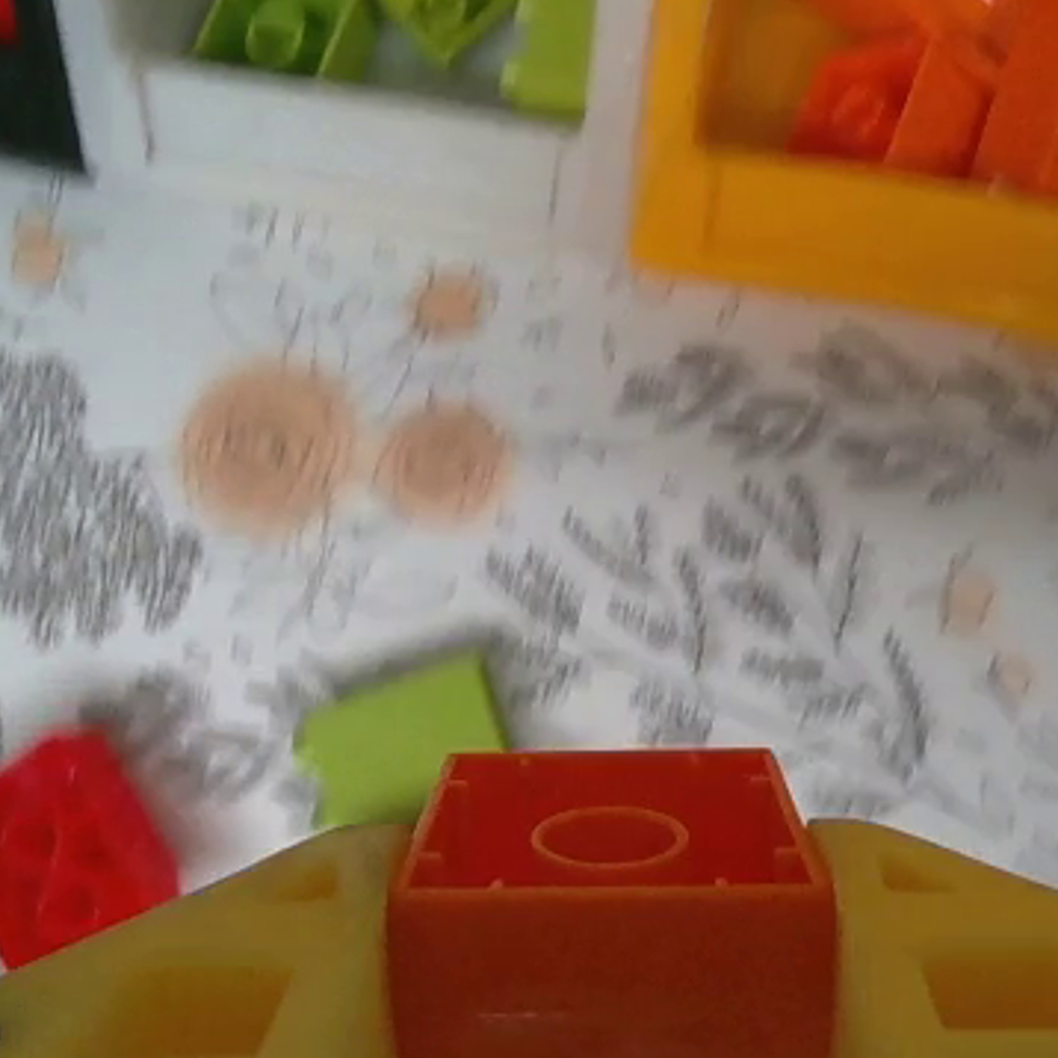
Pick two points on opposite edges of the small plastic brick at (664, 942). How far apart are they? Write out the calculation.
Physical span ≈ 2.8 cm
Edges: (388, 942), (834, 942)
Apparent span = 834 − 388 = 446 px
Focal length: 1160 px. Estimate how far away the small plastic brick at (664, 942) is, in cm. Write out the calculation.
Depth = focal length × physical span / apparent span = 1160 × 2.8 / 446 = 7.3 cm
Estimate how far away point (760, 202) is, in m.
0.23
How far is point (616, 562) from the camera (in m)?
0.26
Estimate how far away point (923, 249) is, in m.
0.23
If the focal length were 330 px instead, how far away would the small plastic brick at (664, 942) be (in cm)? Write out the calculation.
Depth = focal length × physical span / apparent span = 330 × 2.8 / 446 = 2.1 cm
